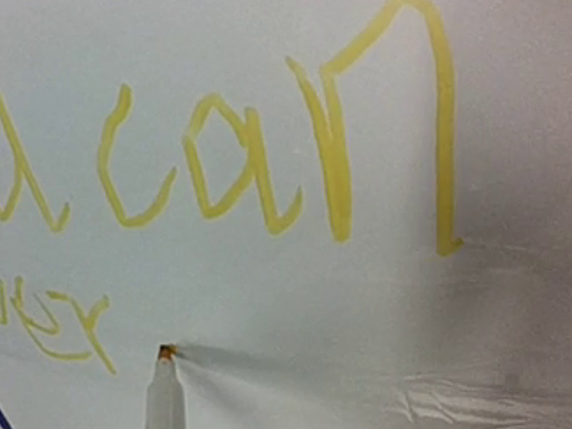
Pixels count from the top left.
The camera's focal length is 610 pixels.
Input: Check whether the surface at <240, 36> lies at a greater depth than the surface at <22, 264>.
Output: no
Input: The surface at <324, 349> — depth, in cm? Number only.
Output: 12.1
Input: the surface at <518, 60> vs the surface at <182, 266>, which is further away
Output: surface at <182, 266>
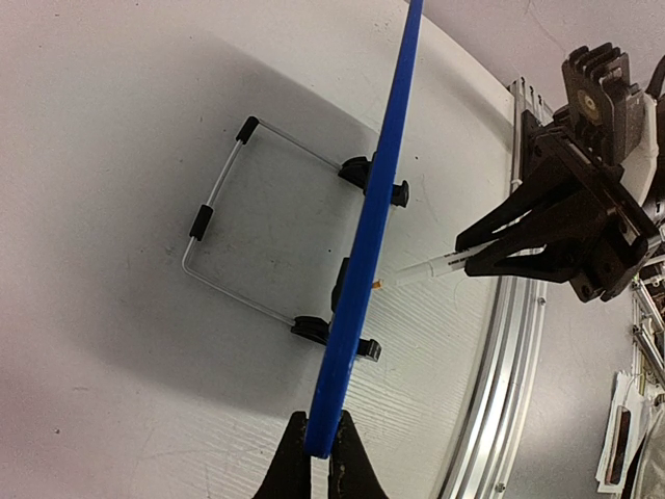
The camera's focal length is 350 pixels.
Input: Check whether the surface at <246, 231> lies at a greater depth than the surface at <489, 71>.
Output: no
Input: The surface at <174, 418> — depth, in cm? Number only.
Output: 21.0
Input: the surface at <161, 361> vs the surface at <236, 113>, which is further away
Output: surface at <236, 113>
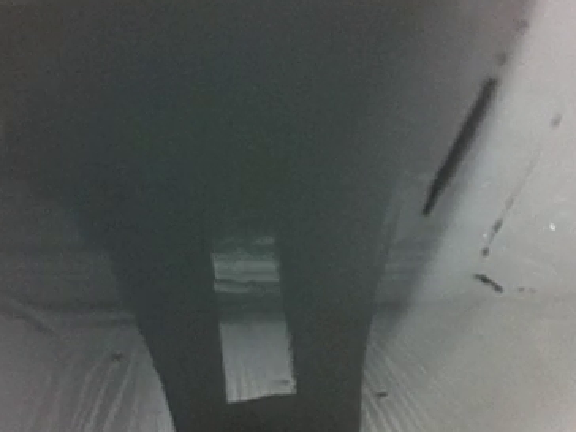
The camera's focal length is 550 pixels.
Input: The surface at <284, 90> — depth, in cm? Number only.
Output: 4.3
